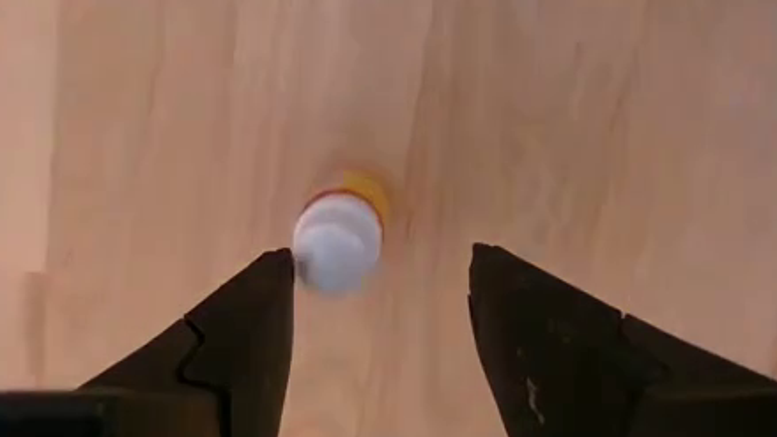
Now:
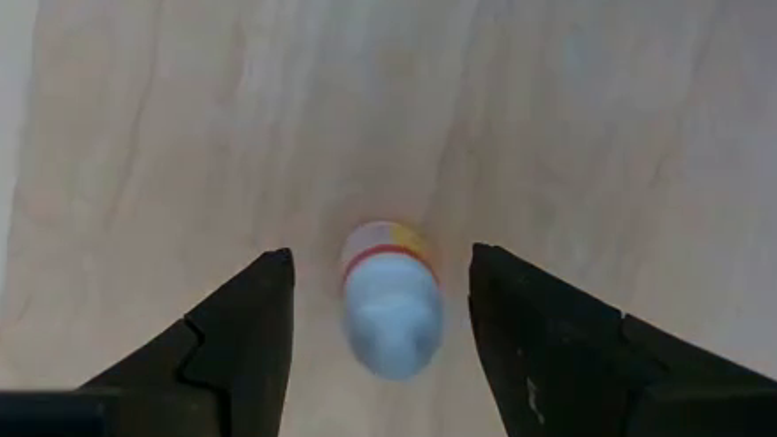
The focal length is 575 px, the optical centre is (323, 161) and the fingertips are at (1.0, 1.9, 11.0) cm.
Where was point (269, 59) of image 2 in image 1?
[259, 32]
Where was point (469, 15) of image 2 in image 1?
out of view
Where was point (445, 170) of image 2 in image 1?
[420, 119]
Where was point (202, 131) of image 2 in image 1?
[205, 99]
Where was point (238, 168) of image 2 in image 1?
[237, 129]
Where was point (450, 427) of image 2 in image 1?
[441, 349]
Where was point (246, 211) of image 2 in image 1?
[247, 165]
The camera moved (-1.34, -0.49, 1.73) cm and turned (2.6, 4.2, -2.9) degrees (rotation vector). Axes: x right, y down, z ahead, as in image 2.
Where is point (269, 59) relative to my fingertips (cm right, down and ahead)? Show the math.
In image 1: (259, 32)
Lens distortion: small
Corrected for the turn = (259, 32) rotated by (-2.6, -4.2, 2.9) degrees = (223, 54)
Shift in x = 223 - 269 = -46 px
Pixels from centre = 223 - 323 = -100 px
Depth = (focal length * move right - pixels from centre * move ahead) / shift = (575 * (-1.34) - (-100) * 1.73) / (-46) = (-770.5 - (-173)) / (-46) = -597.5 / (-46) = 13.0 cm
Right of the camera = (x - centre x) * depth / focal length = (269 - 323) * 13.0 / 575 = -1.2 cm
Down from the camera = (y - centre y) * depth / focal length = (59 - 161) * 13.0 / 575 = -2.3 cm
From the fingertips = (right, down, depth) - fingertips = (-1.2, -2.3, 13.0) - (1.0, 1.9, 11.0) = (-2.2, -4.2, 2.0) cm
Between the fingers? no
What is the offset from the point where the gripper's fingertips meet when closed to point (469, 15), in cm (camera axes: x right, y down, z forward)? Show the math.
In image 1: out of view, so can't triangulate
Estimated depth ~ 12.6 cm
Right of the camera = (x - centre x) * depth / focal length = (469 - 323) * 12.6 / 575 = 3.2 cm
Down from the camera = (y - centre y) * depth / focal length = (15 - 161) * 12.6 / 575 = -3.2 cm
From the fingertips = (right, down, depth) - fingertips = (3.2, -3.2, 12.6) - (1.0, 1.9, 11.0) = (2.2, -5.1, 1.6) cm
Between the fingers? no
